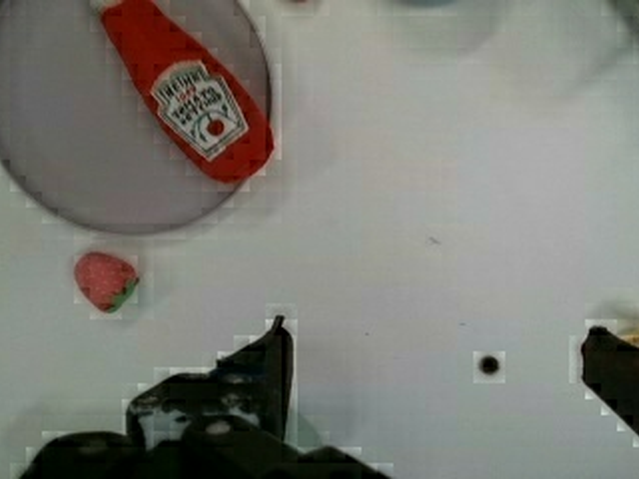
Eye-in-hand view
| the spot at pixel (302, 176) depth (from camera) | 54.9 centimetres |
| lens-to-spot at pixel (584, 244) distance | 55.5 centimetres |
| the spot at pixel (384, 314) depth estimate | 55.0 centimetres |
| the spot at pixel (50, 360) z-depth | 54.2 centimetres |
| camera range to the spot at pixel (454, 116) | 55.5 centimetres |
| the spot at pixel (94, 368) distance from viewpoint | 54.2 centimetres |
